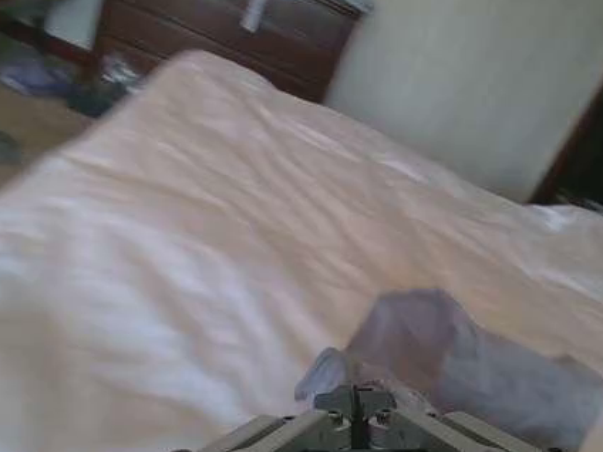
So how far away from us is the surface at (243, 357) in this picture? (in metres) roughly 0.423 metres
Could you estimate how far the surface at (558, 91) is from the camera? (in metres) roughly 3.464 metres
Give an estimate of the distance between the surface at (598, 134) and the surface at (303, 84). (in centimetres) roughly 188.2 centimetres
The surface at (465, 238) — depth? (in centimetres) roughly 99.8 centimetres
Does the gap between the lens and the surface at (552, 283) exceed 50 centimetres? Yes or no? yes
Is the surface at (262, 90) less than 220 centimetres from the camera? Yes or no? yes
